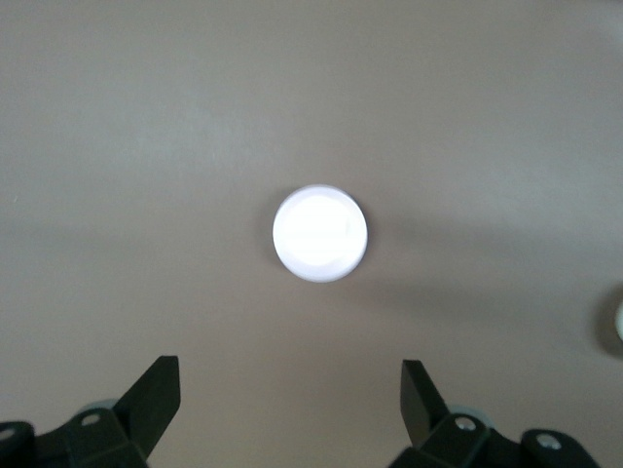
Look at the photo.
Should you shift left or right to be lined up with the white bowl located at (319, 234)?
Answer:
Right
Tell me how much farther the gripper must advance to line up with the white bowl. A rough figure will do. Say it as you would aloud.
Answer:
Thirty-five centimetres
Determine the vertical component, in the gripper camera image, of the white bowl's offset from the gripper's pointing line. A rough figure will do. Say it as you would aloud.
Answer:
Up four centimetres
